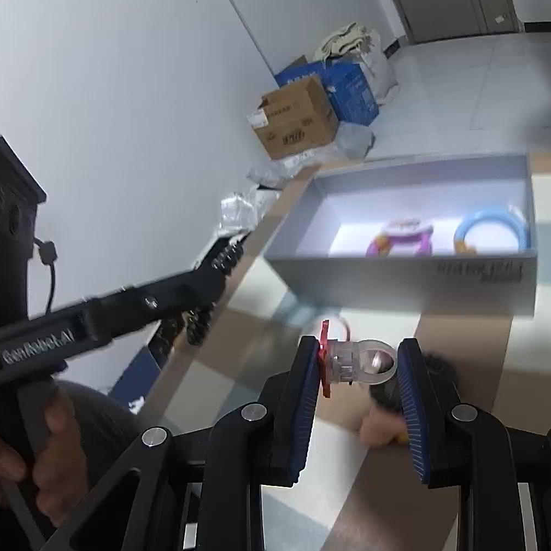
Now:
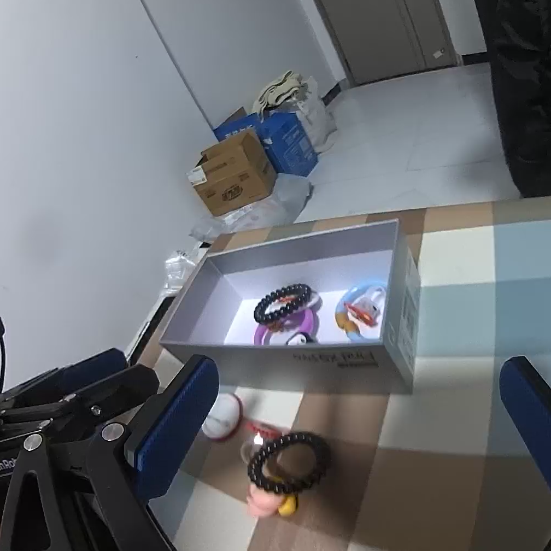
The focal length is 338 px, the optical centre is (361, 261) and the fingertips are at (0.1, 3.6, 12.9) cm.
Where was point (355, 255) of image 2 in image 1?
[478, 182]
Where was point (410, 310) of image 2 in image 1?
[534, 238]
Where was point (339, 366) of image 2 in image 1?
[481, 280]
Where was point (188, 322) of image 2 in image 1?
[293, 239]
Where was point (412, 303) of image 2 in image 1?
[534, 232]
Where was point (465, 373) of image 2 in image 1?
out of view
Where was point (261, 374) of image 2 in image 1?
[374, 294]
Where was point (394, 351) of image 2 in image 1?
[537, 267]
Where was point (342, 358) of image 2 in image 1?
[490, 269]
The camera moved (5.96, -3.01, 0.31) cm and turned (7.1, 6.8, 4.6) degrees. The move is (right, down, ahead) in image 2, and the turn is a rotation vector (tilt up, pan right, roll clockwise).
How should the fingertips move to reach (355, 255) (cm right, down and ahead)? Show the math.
In image 1: (478, 182)
Lens distortion: too large to triangulate
Depth by eye ≈ 25.3 cm
Right of the camera = (x - centre x) * depth / focal length = (355 - 361) * 25.3 / 338 = -0.4 cm
Down from the camera = (y - centre y) * depth / focal length = (255 - 261) * 25.3 / 338 = -0.4 cm
Offset = (right, down, depth) - fingertips = (-0.4, -0.4, 25.3) - (0.1, 3.6, 12.9) = (-0.5, -4.0, 12.4) cm
Between the fingers? no
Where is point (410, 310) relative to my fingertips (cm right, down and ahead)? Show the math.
In image 1: (534, 238)
Lens distortion: too large to triangulate
Depth by eye ≈ 21.7 cm
Right of the camera = (x - centre x) * depth / focal length = (410 - 361) * 21.7 / 338 = 3.1 cm
Down from the camera = (y - centre y) * depth / focal length = (310 - 261) * 21.7 / 338 = 3.1 cm
Offset = (right, down, depth) - fingertips = (3.1, 3.1, 21.7) - (0.1, 3.6, 12.9) = (3.0, -0.5, 8.8) cm
Between the fingers? no
